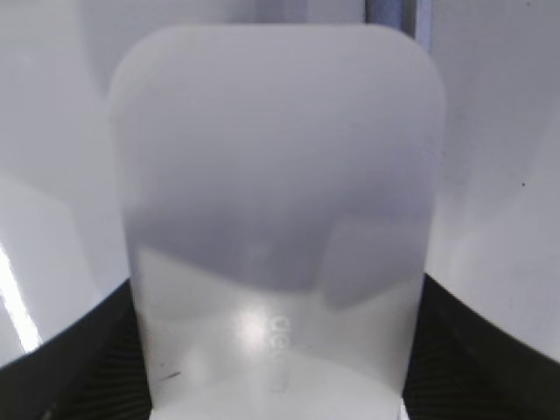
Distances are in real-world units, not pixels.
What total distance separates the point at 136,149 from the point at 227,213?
0.070 ft

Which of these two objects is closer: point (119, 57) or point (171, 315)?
point (171, 315)

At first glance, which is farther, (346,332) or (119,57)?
(119,57)

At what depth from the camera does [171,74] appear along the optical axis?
3.11 inches

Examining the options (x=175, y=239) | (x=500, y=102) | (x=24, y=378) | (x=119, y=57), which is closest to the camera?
(x=24, y=378)

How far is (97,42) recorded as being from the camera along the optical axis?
0.126m

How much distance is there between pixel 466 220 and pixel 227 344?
0.368ft

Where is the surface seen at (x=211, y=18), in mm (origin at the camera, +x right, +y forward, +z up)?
(-21, 127, 51)

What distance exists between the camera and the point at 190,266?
0.090 meters

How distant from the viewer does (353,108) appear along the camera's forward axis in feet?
0.266

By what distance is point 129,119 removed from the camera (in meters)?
0.081

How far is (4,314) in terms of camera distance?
0.162 m

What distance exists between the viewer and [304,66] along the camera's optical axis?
0.079m

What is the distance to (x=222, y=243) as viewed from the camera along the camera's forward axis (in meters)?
0.088

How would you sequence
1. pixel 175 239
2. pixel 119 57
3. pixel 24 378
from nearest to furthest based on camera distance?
pixel 24 378, pixel 175 239, pixel 119 57

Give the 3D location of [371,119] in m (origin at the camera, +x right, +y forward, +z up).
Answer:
(0.017, 0.082, 0.014)

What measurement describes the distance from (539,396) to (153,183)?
0.240ft

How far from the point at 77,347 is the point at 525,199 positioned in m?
0.160

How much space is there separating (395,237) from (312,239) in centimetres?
1.8

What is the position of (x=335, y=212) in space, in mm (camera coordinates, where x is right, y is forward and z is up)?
(11, 87, -4)

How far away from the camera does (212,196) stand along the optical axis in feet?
0.278

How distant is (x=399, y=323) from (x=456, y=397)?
22mm

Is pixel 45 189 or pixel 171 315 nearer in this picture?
pixel 171 315
